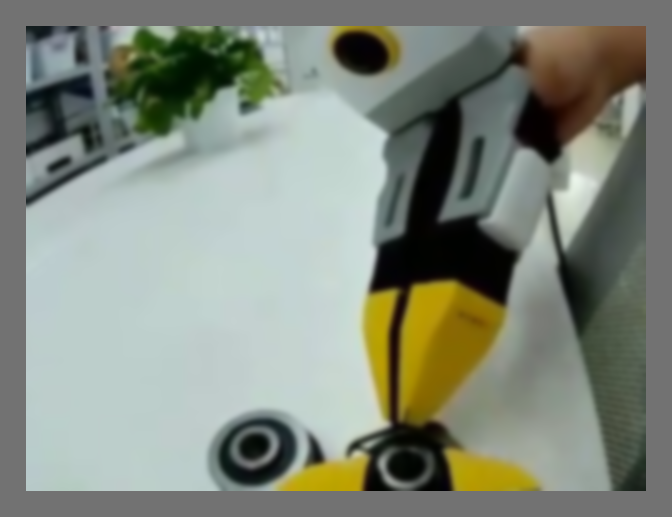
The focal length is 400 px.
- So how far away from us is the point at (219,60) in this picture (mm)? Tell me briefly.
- Estimated at 709 millimetres.
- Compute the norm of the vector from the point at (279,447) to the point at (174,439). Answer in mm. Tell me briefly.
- About 71 millimetres apart.
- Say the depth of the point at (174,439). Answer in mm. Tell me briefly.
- Depth: 167 millimetres.
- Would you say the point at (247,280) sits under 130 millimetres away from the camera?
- no
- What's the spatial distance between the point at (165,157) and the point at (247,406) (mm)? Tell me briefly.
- Roughly 875 millimetres in a straight line.
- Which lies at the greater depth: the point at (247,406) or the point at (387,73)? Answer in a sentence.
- The point at (247,406), it's more distant.
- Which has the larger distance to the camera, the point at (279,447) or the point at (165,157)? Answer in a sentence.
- The point at (165,157), it's more distant.
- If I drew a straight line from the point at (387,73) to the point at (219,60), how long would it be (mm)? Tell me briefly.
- Roughly 703 millimetres.
